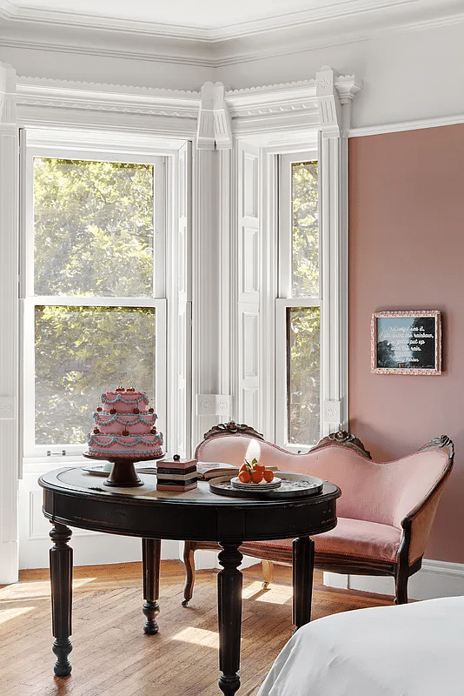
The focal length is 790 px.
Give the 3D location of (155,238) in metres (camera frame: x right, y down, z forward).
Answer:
(-0.56, -0.80, 5.79)

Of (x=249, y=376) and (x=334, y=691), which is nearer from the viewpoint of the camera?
(x=334, y=691)

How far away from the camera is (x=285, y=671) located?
7.98ft

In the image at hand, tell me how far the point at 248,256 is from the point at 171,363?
0.96m

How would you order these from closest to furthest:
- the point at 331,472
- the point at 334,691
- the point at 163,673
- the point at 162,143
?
the point at 334,691, the point at 163,673, the point at 331,472, the point at 162,143

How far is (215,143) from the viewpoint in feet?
18.0

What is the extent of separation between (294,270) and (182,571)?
222cm

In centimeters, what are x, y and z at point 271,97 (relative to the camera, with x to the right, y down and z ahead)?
(26, -167, 527)

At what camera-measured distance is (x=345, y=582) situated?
5.03 meters

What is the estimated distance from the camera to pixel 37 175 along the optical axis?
5.56 m

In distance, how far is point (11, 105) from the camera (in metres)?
5.06

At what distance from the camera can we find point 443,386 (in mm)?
4762

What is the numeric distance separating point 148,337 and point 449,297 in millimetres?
2195

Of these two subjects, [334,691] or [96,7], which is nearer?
[334,691]

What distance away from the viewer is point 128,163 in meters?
5.72

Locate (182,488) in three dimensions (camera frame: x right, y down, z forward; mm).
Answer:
(-213, 608, 3418)

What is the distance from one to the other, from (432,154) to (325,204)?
729 mm

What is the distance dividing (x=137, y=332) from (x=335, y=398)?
5.18ft

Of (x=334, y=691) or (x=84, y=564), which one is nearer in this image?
(x=334, y=691)

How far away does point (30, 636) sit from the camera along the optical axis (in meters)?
4.10

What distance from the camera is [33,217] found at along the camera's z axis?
5.52m

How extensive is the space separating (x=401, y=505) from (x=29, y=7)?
12.3ft

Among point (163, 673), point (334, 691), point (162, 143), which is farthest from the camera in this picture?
point (162, 143)
